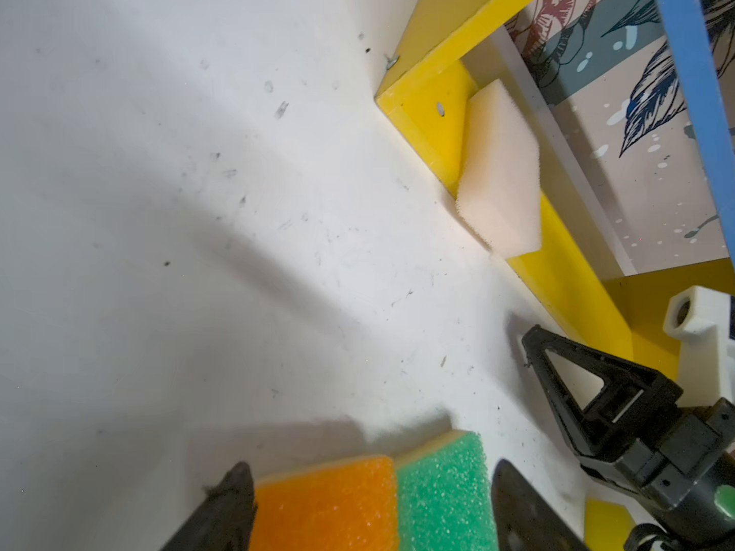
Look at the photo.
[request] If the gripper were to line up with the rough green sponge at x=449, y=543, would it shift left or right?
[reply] right
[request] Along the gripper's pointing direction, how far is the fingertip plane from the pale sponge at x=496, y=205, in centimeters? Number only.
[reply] 16
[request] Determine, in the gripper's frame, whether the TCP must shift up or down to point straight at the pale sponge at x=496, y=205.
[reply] up
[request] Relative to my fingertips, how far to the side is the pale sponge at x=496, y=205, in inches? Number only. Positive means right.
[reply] 3
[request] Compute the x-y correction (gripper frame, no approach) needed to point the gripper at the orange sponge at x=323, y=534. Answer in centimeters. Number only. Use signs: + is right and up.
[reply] (-2, -4)
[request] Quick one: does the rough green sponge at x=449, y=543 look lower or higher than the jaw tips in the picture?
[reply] lower
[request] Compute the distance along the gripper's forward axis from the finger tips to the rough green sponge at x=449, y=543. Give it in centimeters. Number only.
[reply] 3
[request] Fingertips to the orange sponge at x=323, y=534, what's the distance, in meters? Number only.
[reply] 0.04
